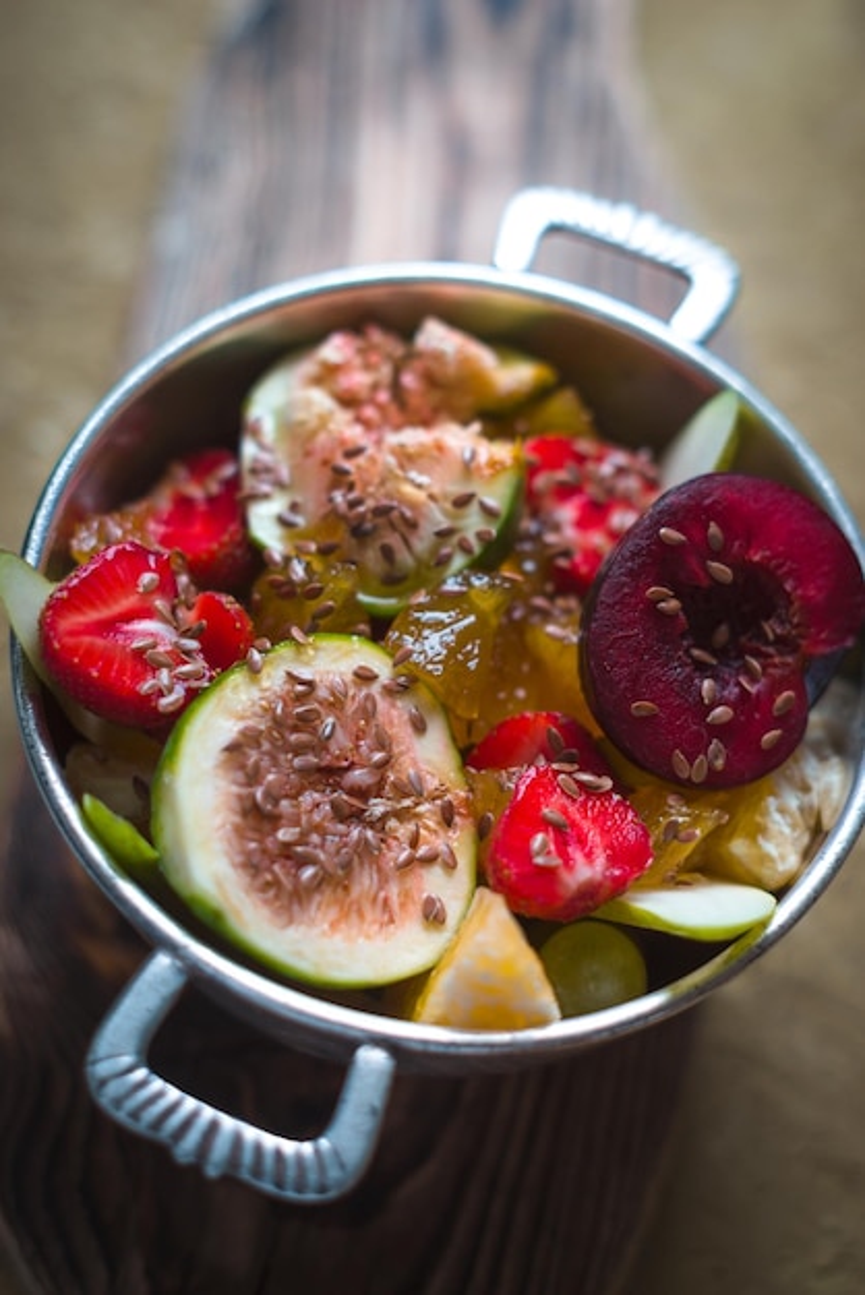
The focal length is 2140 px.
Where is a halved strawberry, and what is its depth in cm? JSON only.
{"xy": [137, 636], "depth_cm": 31.7}
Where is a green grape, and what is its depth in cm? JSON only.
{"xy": [592, 967], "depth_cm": 31.8}
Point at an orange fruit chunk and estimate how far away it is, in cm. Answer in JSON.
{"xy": [487, 975], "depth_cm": 29.7}
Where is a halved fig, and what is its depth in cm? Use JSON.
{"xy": [319, 814], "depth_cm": 31.6}
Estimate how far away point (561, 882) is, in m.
0.305
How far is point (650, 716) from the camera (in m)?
0.318
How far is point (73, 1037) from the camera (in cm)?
36.7
